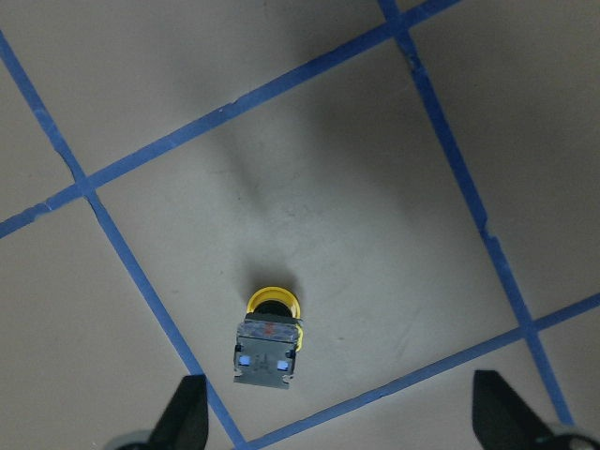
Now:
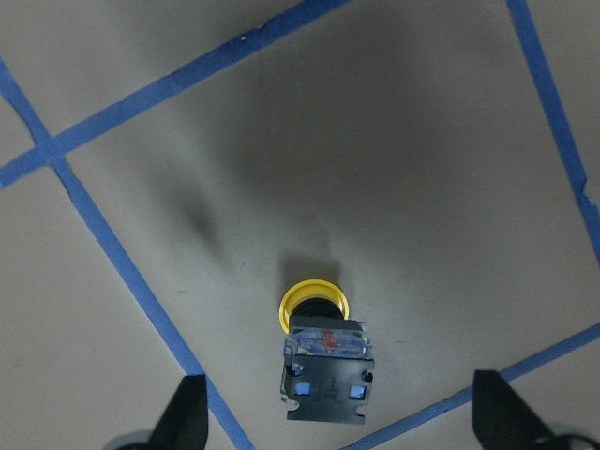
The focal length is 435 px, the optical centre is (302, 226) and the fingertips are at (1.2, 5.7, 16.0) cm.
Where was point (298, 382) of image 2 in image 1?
[241, 355]
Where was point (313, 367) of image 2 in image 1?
[252, 346]
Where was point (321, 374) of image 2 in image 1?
[257, 351]
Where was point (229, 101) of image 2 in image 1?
[210, 154]
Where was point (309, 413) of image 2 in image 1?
[249, 379]
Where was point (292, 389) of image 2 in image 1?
[237, 361]
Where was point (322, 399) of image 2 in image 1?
[258, 369]
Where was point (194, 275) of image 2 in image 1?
[185, 279]
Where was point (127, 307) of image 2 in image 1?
[136, 301]
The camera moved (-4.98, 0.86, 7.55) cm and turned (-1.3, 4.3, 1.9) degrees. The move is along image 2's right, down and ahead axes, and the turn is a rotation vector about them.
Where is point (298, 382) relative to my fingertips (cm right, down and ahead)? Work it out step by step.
Match in image 1: (241, 355)
Lens distortion: small
Without the rotation = (241, 355) rotated by (1.3, -4.3, -1.9) degrees = (212, 348)
Shift in x = 212 - 298 = -86 px
Pixels from centre = 212 - 302 = -90 px
Depth = (focal length * move right - pixels from centre * move ahead) / shift = (435 * (-4.98) - (-90) * 7.55) / (-86) = (-2166.3 - (-679.5)) / (-86) = -1486.8 / (-86) = 17.3 cm
Right of the camera = (x - centre x) * depth / focal length = (298 - 302) * 17.3 / 435 = -0.2 cm
Down from the camera = (y - centre y) * depth / focal length = (382 - 226) * 17.3 / 435 = 6.2 cm
Offset = (right, down, depth) - fingertips = (-0.2, 6.2, 17.3) - (1.2, 5.7, 16.0) = (-1.4, 0.5, 1.3) cm
Would the fingertips close on that exact spot? maybe
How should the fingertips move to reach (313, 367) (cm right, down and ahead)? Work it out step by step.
Match in image 1: (252, 346)
Lens distortion: small
Without the rotation = (252, 346) rotated by (1.3, -4.3, -1.9) degrees = (223, 339)
Shift in x = 223 - 313 = -90 px
Pixels from centre = 223 - 302 = -79 px
Depth = (focal length * move right - pixels from centre * move ahead) / shift = (435 * (-4.98) - (-79) * 7.55) / (-90) = (-2166.3 - (-596.45)) / (-90) = -1569.85 / (-90) = 17.4 cm
Right of the camera = (x - centre x) * depth / focal length = (313 - 302) * 17.4 / 435 = 0.4 cm
Down from the camera = (y - centre y) * depth / focal length = (367 - 226) * 17.4 / 435 = 5.6 cm
Offset = (right, down, depth) - fingertips = (0.4, 5.6, 17.4) - (1.2, 5.7, 16.0) = (-0.8, -0.1, 1.4) cm
Would the fingertips close on that exact spot? maybe
